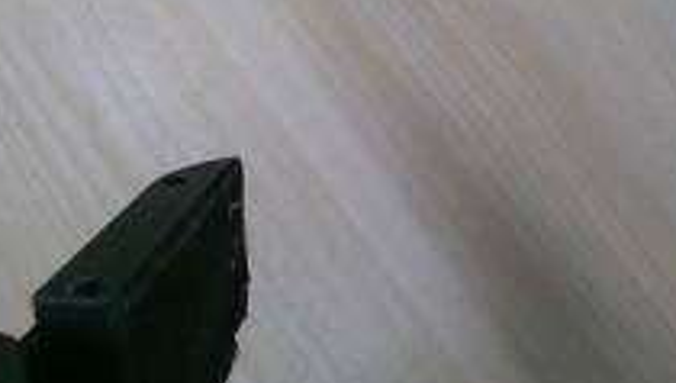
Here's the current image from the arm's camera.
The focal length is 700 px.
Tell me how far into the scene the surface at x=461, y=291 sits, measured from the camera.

Roughly 16 centimeters from the viewpoint.

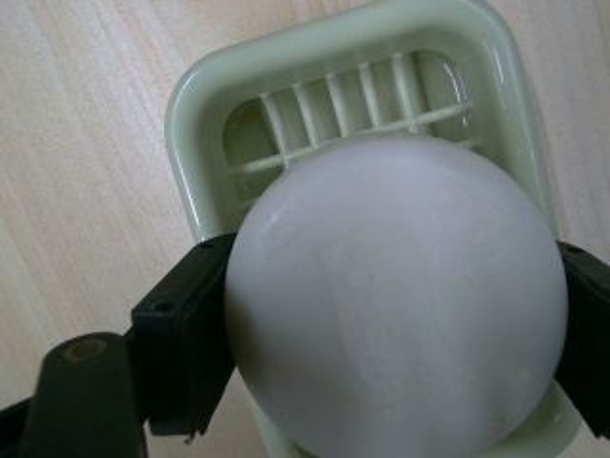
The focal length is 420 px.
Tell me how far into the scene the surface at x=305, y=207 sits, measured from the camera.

Roughly 7 centimeters from the viewpoint.

